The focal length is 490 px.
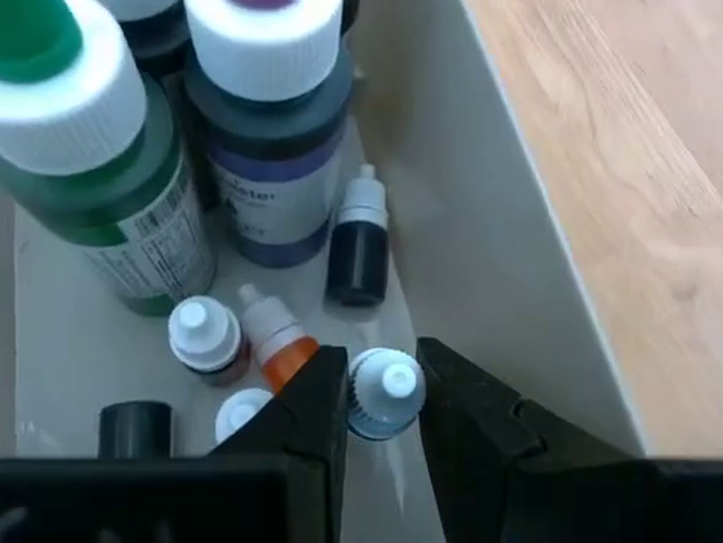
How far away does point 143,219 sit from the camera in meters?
0.100

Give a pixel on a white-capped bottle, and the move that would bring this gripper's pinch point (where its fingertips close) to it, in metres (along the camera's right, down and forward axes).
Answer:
[380, 388], offset (-0.001, 0.002, -0.020)

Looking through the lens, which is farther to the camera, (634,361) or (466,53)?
(634,361)

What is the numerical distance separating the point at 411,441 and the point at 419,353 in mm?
66

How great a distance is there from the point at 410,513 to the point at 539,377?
0.223 feet

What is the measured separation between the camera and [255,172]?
108 millimetres

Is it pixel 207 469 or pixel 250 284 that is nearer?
pixel 207 469

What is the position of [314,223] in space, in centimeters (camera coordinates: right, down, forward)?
(-1.5, -1.4, 14.6)

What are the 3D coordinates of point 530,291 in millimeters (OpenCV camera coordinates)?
(36, 4, 105)

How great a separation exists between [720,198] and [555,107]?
0.077 meters

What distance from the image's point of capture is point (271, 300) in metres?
0.147

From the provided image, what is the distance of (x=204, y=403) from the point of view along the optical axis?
0.484 feet

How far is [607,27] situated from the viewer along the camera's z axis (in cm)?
23.6

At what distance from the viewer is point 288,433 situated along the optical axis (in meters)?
0.064

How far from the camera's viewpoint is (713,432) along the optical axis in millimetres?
171

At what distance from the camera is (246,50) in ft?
0.264

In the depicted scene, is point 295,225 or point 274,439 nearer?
point 274,439
